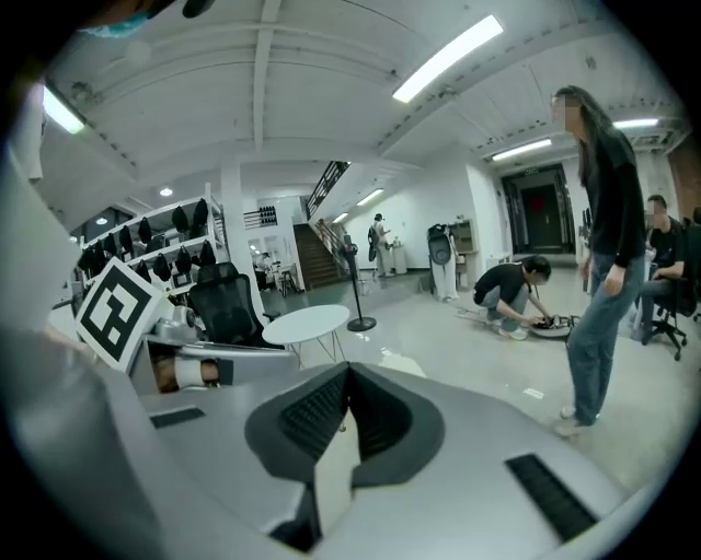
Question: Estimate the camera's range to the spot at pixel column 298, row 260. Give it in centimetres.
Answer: roughly 391.7 centimetres

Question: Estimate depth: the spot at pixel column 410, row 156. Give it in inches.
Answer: roughly 113.1 inches

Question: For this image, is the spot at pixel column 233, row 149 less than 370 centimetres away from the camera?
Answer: yes

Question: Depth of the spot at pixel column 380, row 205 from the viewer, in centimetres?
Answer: roughly 463.8 centimetres

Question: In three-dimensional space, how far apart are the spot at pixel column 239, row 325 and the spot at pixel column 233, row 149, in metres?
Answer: roughly 2.248 metres

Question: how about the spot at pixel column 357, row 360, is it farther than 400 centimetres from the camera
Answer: no

